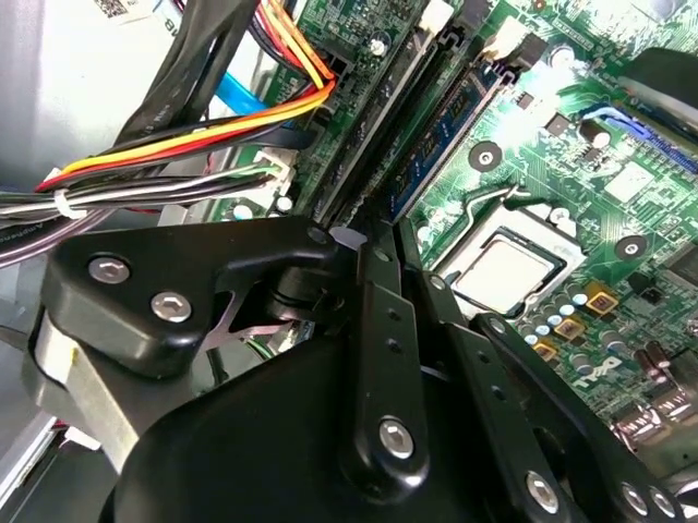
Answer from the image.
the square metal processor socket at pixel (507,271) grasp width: 1.3 inches
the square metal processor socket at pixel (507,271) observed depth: 7.2 inches
